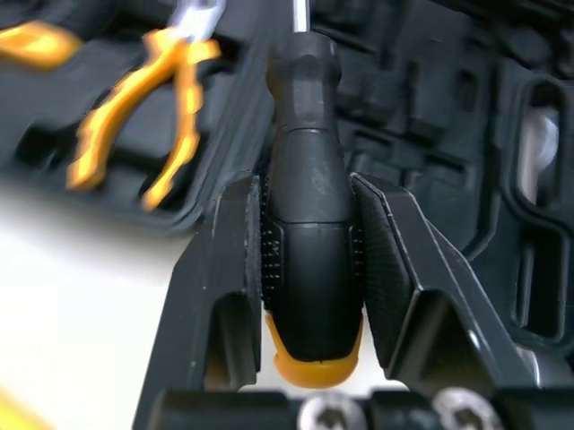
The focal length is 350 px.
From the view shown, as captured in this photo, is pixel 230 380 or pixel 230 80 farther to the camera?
pixel 230 80

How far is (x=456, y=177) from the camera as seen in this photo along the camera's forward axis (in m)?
0.173

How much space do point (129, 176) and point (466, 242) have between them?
159 mm

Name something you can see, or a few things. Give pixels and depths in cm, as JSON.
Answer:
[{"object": "screwdriver", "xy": [309, 233], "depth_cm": 7.3}]

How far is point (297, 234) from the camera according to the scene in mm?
73

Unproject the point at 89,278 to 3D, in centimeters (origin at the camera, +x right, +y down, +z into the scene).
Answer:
(-9.9, 3.2, 17.2)

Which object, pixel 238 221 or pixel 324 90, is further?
pixel 324 90

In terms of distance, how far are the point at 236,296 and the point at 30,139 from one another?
0.487 feet

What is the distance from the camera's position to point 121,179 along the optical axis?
158 millimetres

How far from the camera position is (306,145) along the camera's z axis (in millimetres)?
83

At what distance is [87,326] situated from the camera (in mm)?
167

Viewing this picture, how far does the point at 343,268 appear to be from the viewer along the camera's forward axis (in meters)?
0.072

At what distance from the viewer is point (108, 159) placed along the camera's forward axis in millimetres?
158

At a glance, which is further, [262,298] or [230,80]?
[230,80]

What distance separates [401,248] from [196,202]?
0.108 meters

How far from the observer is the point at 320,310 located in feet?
0.231

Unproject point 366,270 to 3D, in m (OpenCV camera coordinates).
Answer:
(0.017, 0.012, 0.075)
